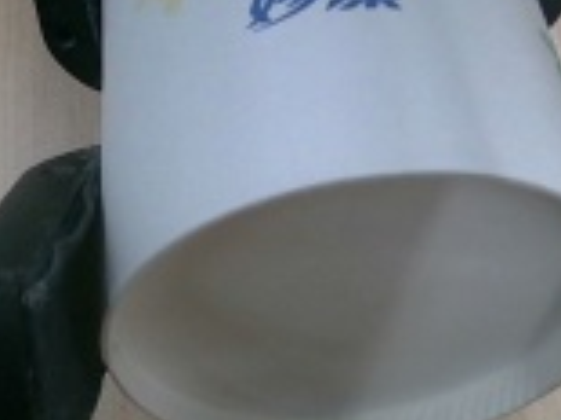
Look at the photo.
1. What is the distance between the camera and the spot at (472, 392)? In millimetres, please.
86 mm
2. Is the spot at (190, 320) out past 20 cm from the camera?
no
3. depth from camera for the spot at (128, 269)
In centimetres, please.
7.0 cm
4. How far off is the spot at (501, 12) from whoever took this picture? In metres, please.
0.074 m
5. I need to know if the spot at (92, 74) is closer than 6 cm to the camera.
no
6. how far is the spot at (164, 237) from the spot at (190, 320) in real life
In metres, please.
0.012 m
